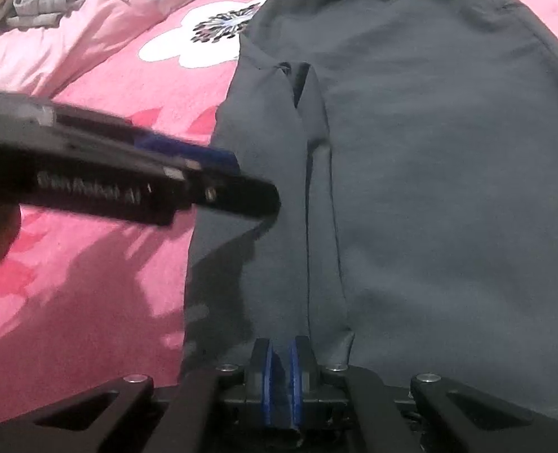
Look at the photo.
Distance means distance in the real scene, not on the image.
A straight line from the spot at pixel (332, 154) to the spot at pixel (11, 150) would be 16.8 cm long.
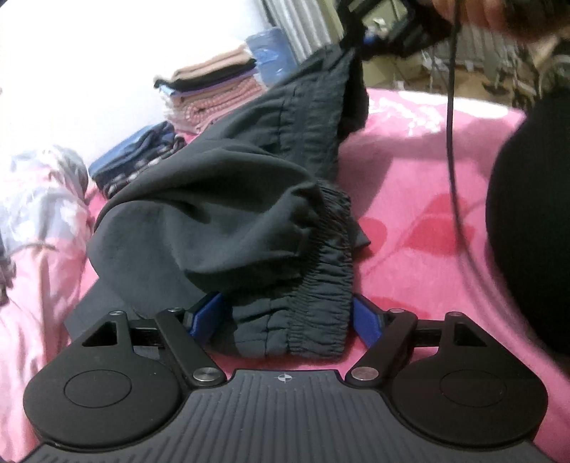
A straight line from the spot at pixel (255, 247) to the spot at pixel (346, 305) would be 5.5 cm long.
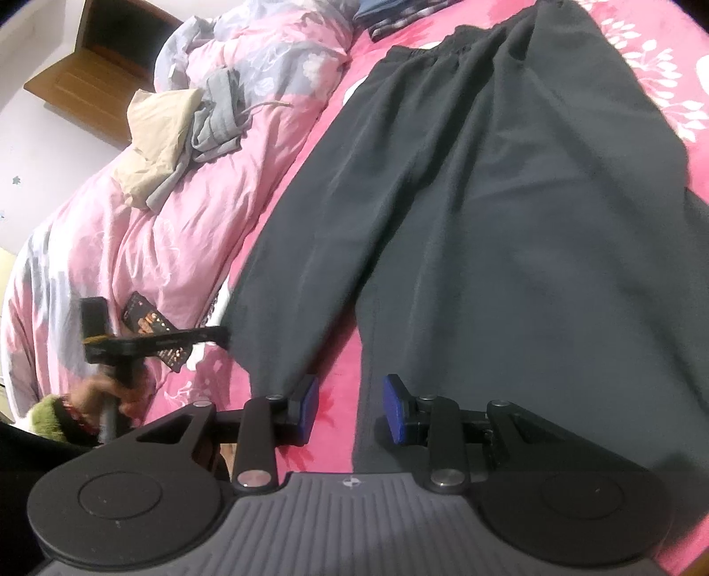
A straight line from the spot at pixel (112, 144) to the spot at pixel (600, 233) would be 253.9 cm long.
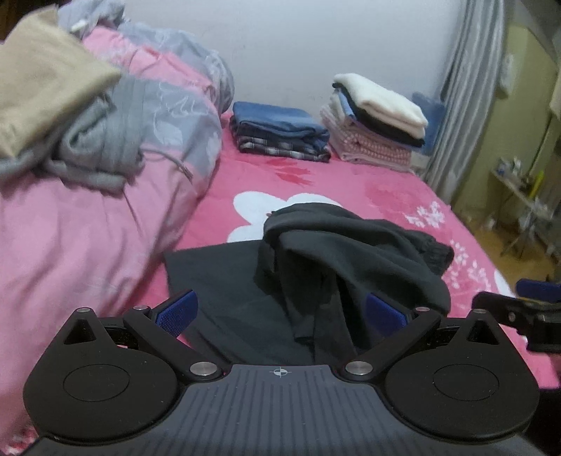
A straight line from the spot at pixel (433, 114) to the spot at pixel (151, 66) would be 167.0 cm long.
